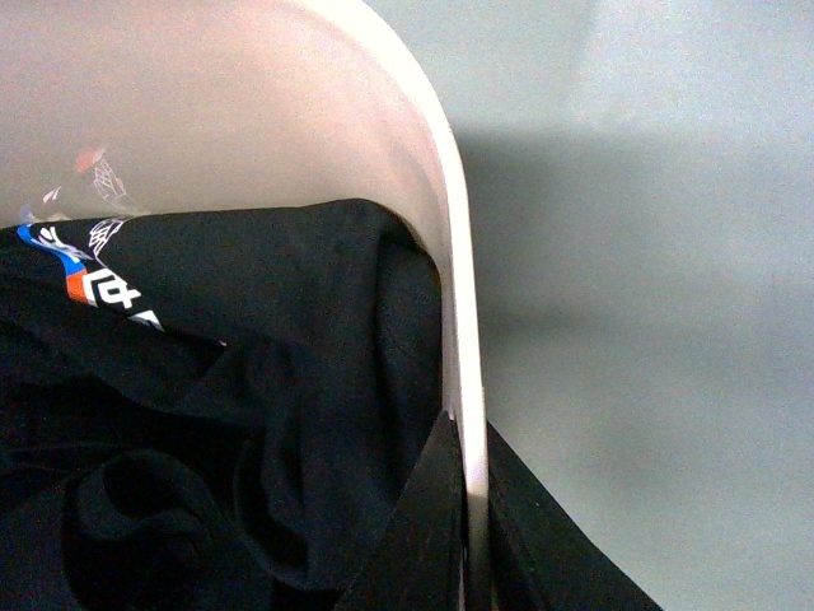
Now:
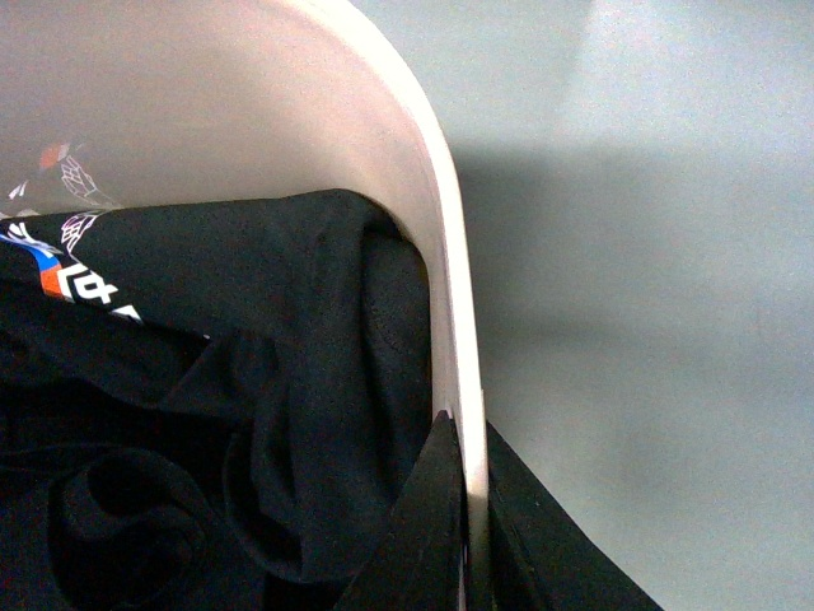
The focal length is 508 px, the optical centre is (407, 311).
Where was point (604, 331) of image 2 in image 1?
[604, 323]
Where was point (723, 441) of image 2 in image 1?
[719, 433]
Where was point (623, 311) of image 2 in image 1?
[623, 302]
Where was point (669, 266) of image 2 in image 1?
[670, 258]
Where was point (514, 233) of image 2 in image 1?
[514, 221]
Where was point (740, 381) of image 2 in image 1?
[738, 374]
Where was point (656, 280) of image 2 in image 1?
[657, 272]
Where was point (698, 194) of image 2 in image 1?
[701, 184]
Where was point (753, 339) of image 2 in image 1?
[751, 332]
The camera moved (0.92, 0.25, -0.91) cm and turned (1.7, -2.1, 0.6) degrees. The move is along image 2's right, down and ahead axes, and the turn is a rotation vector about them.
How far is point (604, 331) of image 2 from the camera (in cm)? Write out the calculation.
In image 1: (604, 323)
Lens distortion: small
With the camera's turn undone = (604, 323) rotated by (-1.7, 2.1, -0.6) degrees = (626, 336)
Shift in x = 626 - 604 = 22 px
Pixels from centre = 626 - 407 = 219 px
Depth = (focal length × move right - pixels from centre × move ahead) / shift = (508 × 0.92 - 219 × (-0.91)) / 22 = (467.36 - (-199.29)) / 22 = 666.65 / 22 = 30.3 cm
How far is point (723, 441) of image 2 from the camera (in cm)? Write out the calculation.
In image 1: (719, 433)
Lens distortion: small
With the camera's turn undone = (719, 433) rotated by (-1.7, 2.1, -0.6) degrees = (749, 449)
Shift in x = 749 - 723 = 26 px
Pixels from centre = 749 - 407 = 342 px
Depth = (focal length × move right - pixels from centre × move ahead) / shift = (508 × 0.92 - 342 × (-0.91)) / 26 = (467.36 - (-311.22)) / 26 = 778.58 / 26 = 29.9 cm
